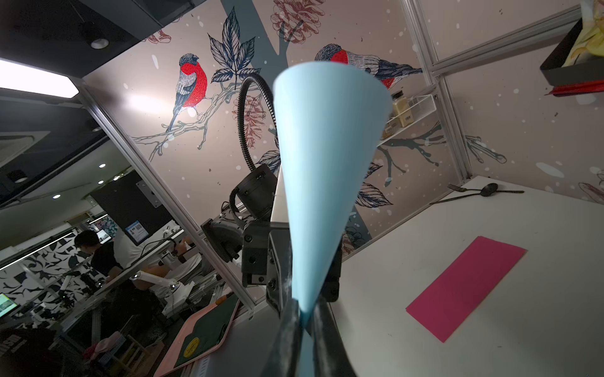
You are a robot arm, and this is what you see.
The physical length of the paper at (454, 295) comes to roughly 30cm.
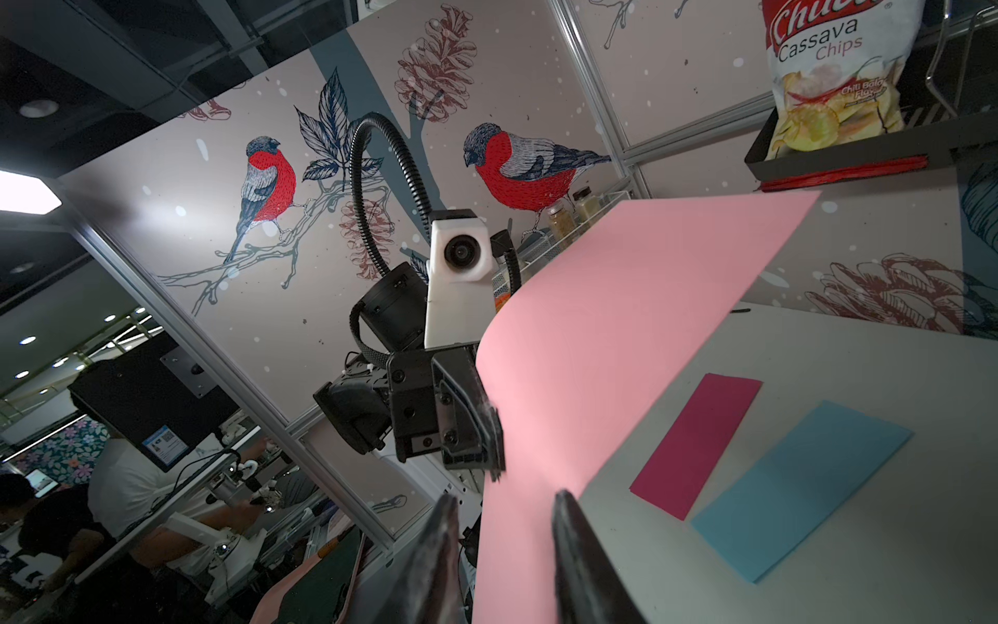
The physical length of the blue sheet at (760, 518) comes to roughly 30cm.
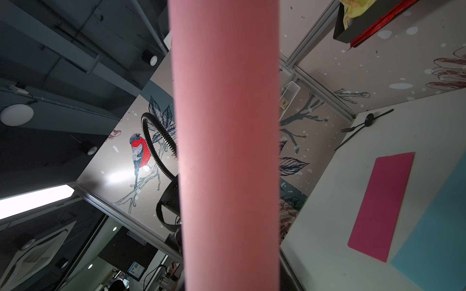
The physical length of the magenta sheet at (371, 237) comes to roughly 29cm.
